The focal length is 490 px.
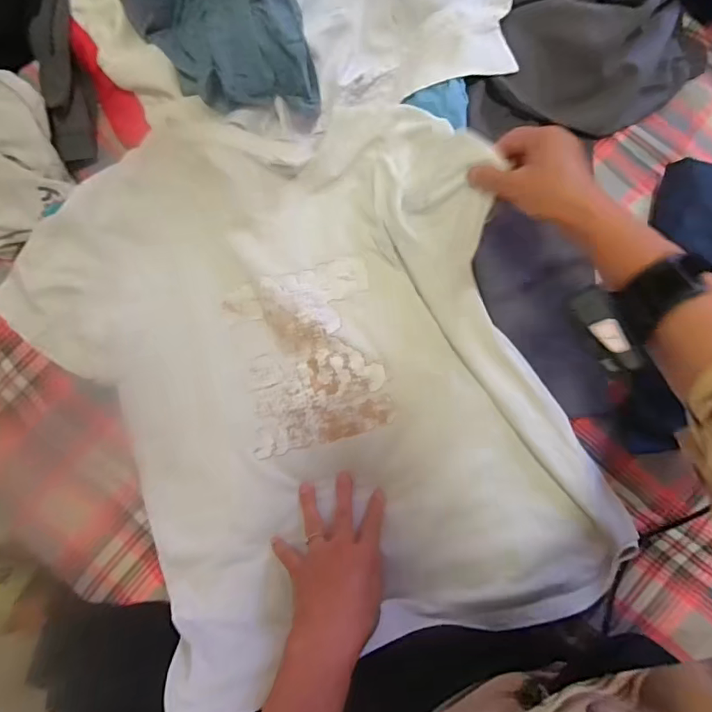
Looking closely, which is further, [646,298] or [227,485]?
[227,485]

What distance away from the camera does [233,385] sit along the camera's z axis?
1.627 ft

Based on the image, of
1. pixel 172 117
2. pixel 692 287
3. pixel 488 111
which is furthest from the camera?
pixel 488 111

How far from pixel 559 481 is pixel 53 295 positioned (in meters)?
0.542

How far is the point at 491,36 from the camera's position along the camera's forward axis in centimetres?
51.4

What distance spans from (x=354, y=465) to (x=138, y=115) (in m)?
0.430

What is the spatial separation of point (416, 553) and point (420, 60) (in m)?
0.521

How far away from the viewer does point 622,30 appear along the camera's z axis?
48.7 cm

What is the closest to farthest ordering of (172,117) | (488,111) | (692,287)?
(692,287)
(172,117)
(488,111)

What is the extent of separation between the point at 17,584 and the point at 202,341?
0.543 meters

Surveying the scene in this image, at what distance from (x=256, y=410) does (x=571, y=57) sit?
493 mm

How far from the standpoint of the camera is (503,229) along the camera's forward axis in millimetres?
506

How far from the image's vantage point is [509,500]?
1.619 feet

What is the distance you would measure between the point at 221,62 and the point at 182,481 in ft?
1.301

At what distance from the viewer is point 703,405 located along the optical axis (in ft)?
1.087

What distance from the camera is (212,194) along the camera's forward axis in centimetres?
49.3

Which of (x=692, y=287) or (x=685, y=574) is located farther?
(x=685, y=574)

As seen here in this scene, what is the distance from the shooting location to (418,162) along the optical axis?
49.0 centimetres

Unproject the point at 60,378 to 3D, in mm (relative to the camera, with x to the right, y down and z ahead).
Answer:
(-301, 23, 505)

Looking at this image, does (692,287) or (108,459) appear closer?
(692,287)

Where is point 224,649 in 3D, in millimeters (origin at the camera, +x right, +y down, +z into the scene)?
(-118, 263, 442)

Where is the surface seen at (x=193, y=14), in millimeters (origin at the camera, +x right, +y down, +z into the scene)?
(-150, -315, 452)

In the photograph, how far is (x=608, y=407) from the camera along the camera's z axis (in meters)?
0.498
